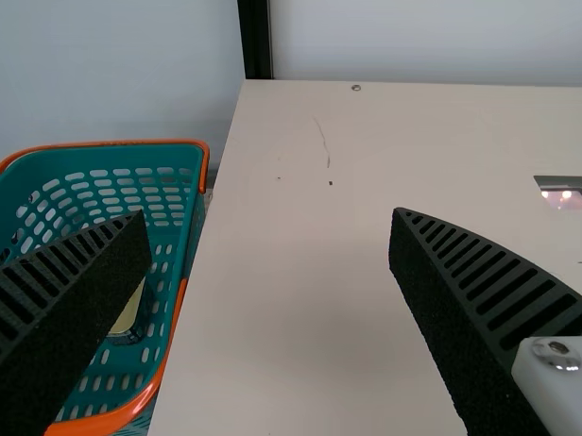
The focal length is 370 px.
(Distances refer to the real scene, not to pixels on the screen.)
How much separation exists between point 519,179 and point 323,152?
0.737 feet

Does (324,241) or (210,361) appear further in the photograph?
(324,241)

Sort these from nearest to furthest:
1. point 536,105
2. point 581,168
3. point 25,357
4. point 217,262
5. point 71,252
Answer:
point 25,357 < point 71,252 < point 217,262 < point 581,168 < point 536,105

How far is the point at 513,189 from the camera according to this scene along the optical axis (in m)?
0.403

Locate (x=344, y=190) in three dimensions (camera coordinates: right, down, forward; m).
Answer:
(0.058, -0.030, 0.402)

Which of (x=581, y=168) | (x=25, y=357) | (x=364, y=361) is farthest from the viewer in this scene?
(x=581, y=168)

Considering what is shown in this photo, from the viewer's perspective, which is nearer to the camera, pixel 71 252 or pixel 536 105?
pixel 71 252

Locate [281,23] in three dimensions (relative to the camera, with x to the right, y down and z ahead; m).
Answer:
(-0.014, -0.287, 0.538)

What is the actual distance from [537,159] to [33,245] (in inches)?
25.95

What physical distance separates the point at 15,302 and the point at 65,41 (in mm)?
636

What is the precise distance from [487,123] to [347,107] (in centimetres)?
18.7

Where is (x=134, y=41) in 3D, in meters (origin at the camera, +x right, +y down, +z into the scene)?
(-0.241, -0.272, 0.562)

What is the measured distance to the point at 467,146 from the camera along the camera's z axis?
1.476 ft

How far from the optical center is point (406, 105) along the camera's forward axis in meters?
0.509

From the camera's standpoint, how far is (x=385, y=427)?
0.254 m

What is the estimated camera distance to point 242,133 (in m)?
0.468

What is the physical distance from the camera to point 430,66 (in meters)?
0.577

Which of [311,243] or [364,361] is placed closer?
[364,361]

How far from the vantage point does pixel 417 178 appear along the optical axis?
1.358ft

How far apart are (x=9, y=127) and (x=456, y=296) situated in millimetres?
853

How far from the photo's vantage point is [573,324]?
71 millimetres

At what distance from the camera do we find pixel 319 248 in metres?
0.353

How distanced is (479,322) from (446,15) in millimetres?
575
